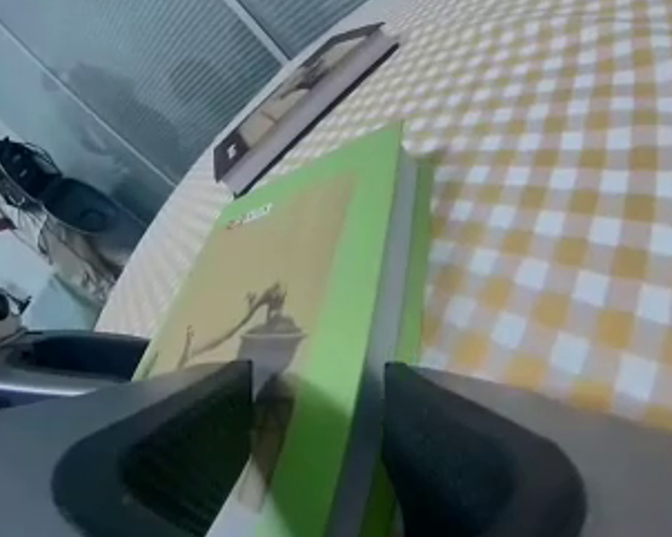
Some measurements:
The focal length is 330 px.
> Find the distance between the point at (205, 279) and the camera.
16.3 centimetres
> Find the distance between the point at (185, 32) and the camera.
84.8 centimetres
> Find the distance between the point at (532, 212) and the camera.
11.6 centimetres
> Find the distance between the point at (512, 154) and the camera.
13.6 centimetres
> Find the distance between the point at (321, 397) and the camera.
10.4 centimetres
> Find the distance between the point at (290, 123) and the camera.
30.6 centimetres
